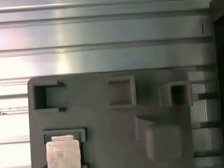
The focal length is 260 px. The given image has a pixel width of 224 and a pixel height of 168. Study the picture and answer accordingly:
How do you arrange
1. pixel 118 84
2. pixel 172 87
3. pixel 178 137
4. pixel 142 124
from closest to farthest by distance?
pixel 178 137 → pixel 142 124 → pixel 172 87 → pixel 118 84

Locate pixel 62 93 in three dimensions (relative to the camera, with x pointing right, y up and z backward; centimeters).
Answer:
(-6.7, -1.3, -34.8)

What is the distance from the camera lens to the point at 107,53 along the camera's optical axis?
358 millimetres

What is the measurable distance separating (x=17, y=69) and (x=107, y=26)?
0.451ft

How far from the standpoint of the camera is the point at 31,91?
0.31 meters

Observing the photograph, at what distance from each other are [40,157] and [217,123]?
0.809 ft

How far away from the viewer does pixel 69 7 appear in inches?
14.29

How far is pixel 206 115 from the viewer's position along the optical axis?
14.04 inches

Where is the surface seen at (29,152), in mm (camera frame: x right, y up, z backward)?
(-112, -92, -346)

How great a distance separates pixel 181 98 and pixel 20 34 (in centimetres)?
23.5

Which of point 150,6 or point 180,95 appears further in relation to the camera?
point 150,6

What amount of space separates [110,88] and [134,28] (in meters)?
0.09

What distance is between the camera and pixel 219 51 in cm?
34.4

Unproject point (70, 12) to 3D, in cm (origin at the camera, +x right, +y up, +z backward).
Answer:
(-5.8, 9.9, -36.2)

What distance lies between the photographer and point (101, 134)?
0.34 metres

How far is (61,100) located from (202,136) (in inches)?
7.85

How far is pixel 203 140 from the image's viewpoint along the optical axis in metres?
0.35

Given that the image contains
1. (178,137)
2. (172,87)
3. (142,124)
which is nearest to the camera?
(178,137)

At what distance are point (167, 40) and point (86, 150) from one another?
7.37 inches

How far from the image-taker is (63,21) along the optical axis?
0.36 meters

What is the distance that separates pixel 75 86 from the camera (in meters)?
0.35

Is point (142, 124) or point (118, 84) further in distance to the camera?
point (118, 84)

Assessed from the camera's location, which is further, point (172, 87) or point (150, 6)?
point (150, 6)
